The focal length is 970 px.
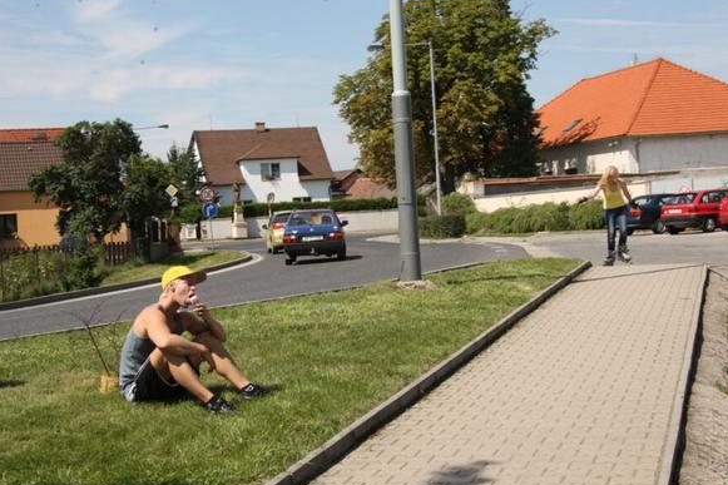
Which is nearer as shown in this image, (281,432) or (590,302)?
(281,432)

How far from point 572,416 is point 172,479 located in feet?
9.80

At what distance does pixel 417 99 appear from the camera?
57165mm

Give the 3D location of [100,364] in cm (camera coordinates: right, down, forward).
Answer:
(-254, 117, 940)

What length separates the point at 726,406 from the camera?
7.97 metres

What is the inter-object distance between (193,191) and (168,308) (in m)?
73.8

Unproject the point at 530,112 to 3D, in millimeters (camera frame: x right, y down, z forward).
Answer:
(10306, -8059, 60215)

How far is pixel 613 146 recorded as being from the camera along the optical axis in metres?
57.8

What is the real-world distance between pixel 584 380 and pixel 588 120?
5676cm

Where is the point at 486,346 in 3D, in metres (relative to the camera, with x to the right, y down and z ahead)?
(1.29, 1.09, 10.25)

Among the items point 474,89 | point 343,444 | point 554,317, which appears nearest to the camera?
point 343,444

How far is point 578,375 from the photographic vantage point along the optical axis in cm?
847

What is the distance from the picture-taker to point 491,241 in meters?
37.2

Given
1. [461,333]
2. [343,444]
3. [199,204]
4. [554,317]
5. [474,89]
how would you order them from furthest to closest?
1. [199,204]
2. [474,89]
3. [554,317]
4. [461,333]
5. [343,444]

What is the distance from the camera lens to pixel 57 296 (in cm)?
2283

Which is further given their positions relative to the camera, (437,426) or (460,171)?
(460,171)

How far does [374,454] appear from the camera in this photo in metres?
6.15

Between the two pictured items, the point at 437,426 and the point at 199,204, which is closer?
the point at 437,426

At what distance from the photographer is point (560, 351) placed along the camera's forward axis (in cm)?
972

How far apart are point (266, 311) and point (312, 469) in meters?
7.53

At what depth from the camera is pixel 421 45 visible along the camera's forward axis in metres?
55.8

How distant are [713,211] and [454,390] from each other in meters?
28.3

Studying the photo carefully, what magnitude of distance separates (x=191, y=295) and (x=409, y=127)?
8.03 metres
